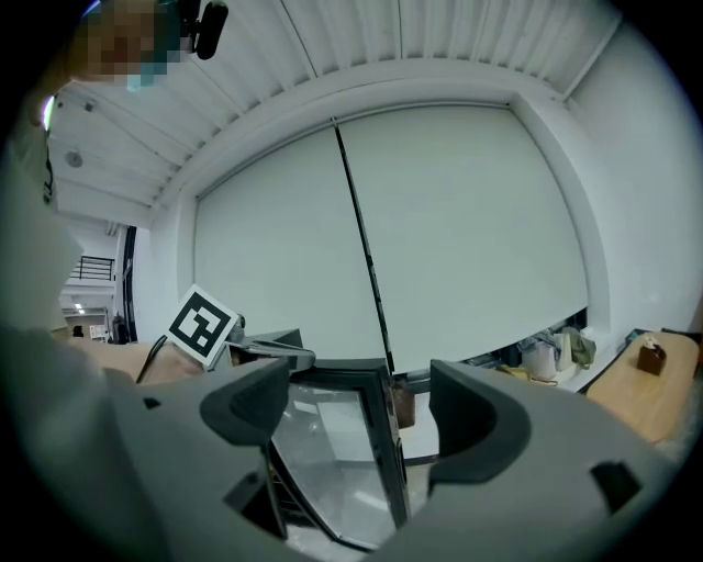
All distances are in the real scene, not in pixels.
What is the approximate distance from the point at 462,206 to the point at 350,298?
3.058 feet

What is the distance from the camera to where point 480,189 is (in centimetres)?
87.9

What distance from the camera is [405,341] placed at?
3.050ft

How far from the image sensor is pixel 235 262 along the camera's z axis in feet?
4.067

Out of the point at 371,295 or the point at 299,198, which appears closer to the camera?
the point at 371,295

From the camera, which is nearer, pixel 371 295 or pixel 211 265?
pixel 371 295

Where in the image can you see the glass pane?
(328, 462)

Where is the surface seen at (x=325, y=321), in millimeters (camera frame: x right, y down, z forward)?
(-194, 267, 1067)

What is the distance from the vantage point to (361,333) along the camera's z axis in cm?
102.4

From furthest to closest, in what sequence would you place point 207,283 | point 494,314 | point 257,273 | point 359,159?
point 207,283 > point 257,273 > point 359,159 > point 494,314

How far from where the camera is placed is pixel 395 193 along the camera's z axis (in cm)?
98.8

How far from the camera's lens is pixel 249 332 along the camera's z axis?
3.876 feet

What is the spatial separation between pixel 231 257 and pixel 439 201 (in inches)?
66.33

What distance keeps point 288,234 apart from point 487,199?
4.631ft

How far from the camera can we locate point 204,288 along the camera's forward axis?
1316 millimetres

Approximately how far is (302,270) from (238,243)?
0.702 meters

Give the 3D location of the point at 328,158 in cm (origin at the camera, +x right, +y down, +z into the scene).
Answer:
(-20.5, -95.2, 111.7)

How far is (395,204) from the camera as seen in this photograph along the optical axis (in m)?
0.985
